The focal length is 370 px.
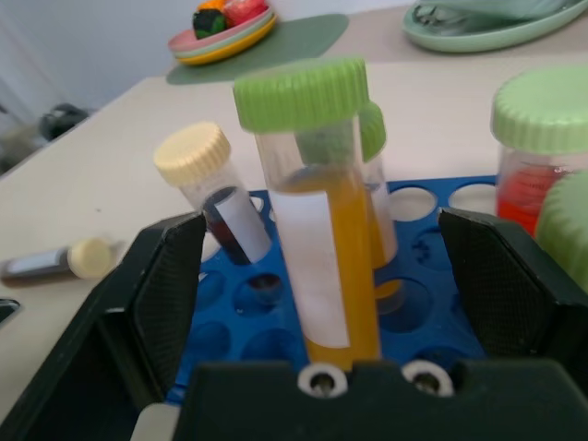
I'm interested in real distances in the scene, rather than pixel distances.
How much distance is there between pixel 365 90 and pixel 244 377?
74 mm

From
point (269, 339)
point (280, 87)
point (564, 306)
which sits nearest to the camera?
point (564, 306)

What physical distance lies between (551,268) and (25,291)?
38.4cm

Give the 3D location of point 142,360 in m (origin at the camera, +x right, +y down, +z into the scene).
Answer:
(-0.026, 0.025, 0.063)

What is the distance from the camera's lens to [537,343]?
0.207 ft

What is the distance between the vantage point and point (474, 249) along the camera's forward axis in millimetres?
85

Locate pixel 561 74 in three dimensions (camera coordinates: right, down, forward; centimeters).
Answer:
(8.6, -4.7, 11.6)

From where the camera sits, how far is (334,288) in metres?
0.11

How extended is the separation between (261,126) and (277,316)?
9.5cm

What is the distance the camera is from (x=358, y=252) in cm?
10.8

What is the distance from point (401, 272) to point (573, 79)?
0.295ft

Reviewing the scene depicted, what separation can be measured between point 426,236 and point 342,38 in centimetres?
42.8

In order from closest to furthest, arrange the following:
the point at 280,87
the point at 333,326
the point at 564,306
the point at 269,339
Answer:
the point at 564,306, the point at 280,87, the point at 333,326, the point at 269,339

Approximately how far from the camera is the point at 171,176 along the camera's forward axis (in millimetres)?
158

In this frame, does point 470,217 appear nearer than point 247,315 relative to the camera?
Yes

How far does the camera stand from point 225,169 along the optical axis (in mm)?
168

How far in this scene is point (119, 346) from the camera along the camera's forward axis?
0.197 feet

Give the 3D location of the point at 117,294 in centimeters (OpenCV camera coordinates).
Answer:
(-3.0, 1.3, 6.1)

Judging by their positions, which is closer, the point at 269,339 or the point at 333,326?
the point at 333,326

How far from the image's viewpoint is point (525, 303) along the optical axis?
0.215 ft

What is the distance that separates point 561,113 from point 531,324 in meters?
0.07

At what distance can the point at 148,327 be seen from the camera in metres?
0.06

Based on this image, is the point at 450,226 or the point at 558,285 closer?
the point at 558,285
